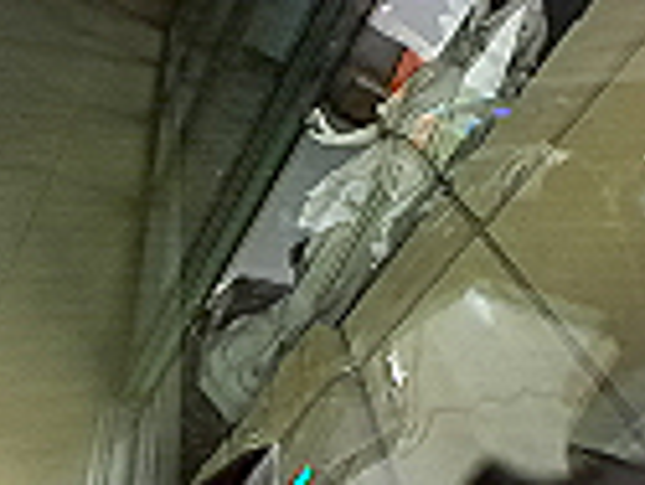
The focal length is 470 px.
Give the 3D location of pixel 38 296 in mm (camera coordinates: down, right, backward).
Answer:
(132, -686, -1189)

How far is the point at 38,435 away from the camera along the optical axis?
1.041 m

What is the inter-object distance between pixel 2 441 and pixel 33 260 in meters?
0.432

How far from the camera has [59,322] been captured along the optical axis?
1180 millimetres

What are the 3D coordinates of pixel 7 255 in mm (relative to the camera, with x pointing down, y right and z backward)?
(32, -769, -1208)

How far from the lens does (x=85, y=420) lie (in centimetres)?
108.5

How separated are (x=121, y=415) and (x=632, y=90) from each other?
116.2 centimetres

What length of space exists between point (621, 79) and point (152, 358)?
1035mm

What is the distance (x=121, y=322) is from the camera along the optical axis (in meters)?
1.254

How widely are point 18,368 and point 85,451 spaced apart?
0.238 m

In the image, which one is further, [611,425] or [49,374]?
[49,374]

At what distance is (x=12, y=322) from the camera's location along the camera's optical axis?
1.136 meters

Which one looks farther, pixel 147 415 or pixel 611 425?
pixel 147 415

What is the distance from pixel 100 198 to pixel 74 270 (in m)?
0.280

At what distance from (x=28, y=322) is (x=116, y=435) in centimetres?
34.2

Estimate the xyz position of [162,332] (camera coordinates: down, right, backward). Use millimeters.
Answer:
(197, -345, -1043)

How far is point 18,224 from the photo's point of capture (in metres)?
1.268

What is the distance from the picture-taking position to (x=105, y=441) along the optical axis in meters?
1.076

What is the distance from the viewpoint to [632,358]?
0.855 feet

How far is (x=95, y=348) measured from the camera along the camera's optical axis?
1.183 meters
